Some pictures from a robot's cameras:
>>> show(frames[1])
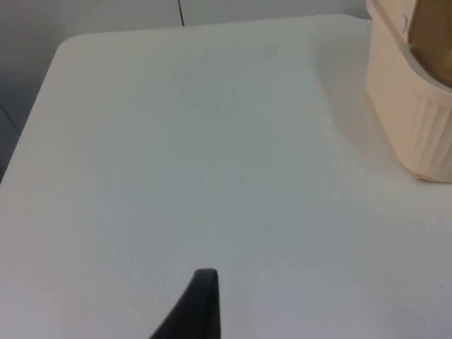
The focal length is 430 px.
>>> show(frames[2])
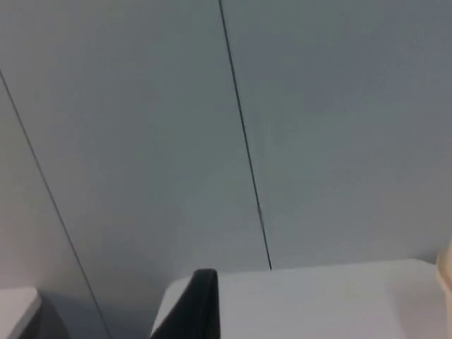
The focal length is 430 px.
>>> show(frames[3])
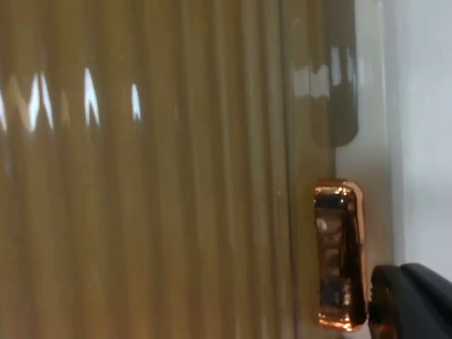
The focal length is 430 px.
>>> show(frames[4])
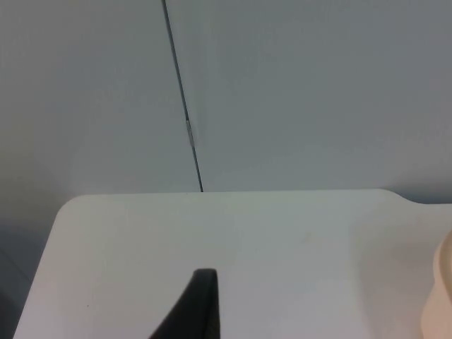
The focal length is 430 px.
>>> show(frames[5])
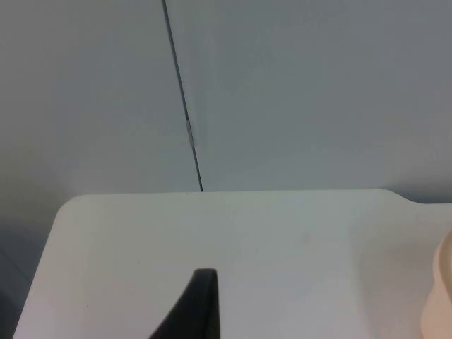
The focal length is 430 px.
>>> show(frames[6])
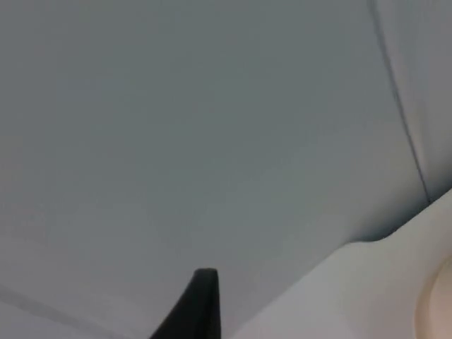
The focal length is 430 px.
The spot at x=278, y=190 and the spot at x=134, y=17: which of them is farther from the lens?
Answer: the spot at x=278, y=190
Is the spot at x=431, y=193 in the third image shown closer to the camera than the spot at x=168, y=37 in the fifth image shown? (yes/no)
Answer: yes
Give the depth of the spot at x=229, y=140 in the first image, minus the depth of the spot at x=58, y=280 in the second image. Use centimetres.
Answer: -37.3 cm
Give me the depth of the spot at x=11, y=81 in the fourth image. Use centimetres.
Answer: 50.5 cm
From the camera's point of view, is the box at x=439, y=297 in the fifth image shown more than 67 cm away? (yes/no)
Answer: no
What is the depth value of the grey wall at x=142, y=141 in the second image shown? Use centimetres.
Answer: 77.0 cm
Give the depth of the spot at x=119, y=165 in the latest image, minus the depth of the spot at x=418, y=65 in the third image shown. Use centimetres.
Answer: 12.3 cm
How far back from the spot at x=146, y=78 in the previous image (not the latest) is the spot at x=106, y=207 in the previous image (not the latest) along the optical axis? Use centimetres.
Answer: 14.9 cm
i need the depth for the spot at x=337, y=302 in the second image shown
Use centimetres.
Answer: 74.8 cm
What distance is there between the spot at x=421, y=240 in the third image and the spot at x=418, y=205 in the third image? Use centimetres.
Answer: 2.0 cm
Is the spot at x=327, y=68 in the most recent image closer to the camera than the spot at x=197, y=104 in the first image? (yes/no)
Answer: yes
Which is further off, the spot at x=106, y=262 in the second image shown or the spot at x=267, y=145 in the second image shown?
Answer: the spot at x=106, y=262 in the second image shown
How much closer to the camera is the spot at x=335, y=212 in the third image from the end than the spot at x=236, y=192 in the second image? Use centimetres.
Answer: 18.8 cm
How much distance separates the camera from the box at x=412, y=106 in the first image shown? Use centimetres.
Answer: 44.9 cm
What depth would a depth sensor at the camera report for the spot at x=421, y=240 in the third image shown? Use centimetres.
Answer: 24.7 cm
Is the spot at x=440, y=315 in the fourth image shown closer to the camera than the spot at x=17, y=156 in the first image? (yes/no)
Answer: yes
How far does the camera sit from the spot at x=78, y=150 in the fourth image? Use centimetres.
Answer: 59.1 cm
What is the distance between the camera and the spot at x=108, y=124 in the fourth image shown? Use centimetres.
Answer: 55.3 cm
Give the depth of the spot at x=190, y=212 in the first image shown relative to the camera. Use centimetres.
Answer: 47.8 cm
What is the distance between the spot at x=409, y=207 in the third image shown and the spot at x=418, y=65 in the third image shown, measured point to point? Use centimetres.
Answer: 7.9 cm
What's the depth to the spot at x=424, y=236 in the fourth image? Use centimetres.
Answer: 57.5 cm
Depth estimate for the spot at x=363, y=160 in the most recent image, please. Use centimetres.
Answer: 49.8 cm
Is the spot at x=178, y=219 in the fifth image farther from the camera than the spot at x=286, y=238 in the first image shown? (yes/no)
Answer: yes
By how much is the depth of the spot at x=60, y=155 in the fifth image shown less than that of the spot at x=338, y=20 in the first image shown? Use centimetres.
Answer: 12.8 cm
